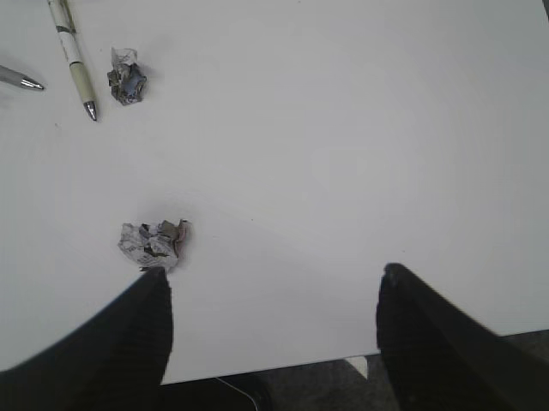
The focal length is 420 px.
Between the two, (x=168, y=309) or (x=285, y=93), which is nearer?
(x=168, y=309)

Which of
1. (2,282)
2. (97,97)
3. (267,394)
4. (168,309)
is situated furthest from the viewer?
(267,394)

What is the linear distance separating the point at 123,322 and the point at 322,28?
0.35 m

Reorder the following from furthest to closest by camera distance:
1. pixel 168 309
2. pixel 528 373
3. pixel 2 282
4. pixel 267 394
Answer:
pixel 267 394 > pixel 2 282 > pixel 168 309 > pixel 528 373

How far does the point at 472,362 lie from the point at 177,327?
11.29 inches

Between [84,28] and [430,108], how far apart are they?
1.033 feet

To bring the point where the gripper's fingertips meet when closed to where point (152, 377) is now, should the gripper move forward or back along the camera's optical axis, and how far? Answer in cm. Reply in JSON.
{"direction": "back", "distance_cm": 1.8}

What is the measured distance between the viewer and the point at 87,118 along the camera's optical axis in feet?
1.19

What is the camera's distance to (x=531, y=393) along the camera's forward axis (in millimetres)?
62

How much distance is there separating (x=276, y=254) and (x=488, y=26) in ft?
0.91

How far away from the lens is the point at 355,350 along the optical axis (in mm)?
322

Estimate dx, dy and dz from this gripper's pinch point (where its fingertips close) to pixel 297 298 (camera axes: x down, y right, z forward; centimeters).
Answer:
(6.0, 1.7, 20.9)

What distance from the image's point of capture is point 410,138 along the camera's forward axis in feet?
1.18

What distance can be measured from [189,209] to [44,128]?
0.14 metres

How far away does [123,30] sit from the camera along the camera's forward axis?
1.255 ft

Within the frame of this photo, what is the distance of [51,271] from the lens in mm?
334

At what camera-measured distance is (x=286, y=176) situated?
351mm

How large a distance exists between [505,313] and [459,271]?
4.6 centimetres

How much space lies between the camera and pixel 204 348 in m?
0.32

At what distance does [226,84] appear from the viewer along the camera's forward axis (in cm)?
37.0

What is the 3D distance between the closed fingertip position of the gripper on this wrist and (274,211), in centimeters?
22.4

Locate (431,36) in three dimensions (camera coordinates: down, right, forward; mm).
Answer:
(-137, 138, 379)

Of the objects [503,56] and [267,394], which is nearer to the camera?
[503,56]

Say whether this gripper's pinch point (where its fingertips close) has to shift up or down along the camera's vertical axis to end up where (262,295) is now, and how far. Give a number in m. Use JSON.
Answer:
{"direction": "down", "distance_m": 0.059}

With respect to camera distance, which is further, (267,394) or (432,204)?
(267,394)

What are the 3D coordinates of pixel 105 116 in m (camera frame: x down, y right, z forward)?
(-0.063, -0.147, 0.364)

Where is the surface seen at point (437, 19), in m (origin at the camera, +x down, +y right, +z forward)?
(-0.153, 0.146, 0.383)
